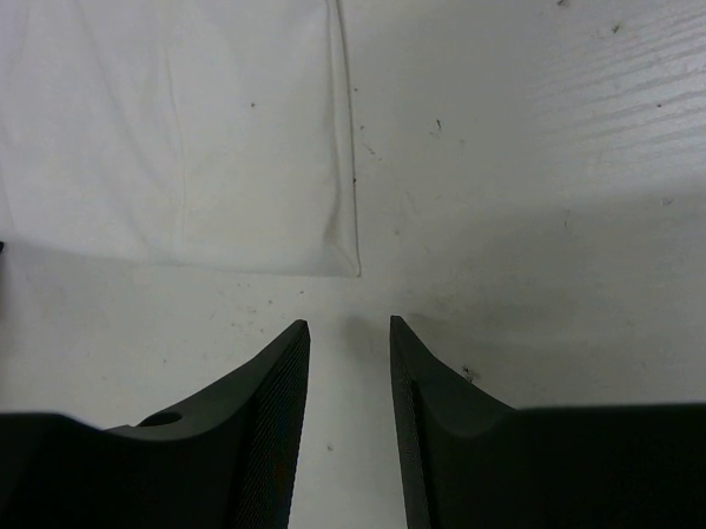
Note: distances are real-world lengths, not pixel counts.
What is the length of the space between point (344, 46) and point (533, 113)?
0.07m

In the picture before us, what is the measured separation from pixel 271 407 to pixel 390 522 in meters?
0.10

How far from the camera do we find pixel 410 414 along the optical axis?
0.329 feet

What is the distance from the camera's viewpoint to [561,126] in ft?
0.39

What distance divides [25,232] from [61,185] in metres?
0.07

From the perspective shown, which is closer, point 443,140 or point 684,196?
point 684,196

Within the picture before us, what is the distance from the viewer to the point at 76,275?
0.958ft

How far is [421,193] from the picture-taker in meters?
0.15

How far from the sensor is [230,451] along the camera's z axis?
0.236ft

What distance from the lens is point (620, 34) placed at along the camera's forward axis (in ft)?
0.36

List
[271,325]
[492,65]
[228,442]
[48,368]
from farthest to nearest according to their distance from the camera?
[48,368], [271,325], [492,65], [228,442]

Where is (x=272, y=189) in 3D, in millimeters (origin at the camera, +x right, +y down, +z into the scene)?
(-31, -29, 182)

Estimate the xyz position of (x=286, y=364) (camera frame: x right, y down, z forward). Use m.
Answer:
(-0.017, 0.025, 0.117)

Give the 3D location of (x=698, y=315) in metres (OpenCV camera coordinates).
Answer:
(0.083, 0.012, 0.108)

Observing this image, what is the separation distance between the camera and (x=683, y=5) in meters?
0.10

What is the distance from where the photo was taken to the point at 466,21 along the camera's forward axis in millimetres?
129

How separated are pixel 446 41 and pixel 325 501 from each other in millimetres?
177

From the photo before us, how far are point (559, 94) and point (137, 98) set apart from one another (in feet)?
0.64

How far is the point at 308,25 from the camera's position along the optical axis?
0.16 m

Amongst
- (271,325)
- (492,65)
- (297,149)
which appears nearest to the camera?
(492,65)

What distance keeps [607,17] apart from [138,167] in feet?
0.69

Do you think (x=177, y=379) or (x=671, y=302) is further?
(x=177, y=379)

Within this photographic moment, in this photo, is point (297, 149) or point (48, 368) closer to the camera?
point (297, 149)
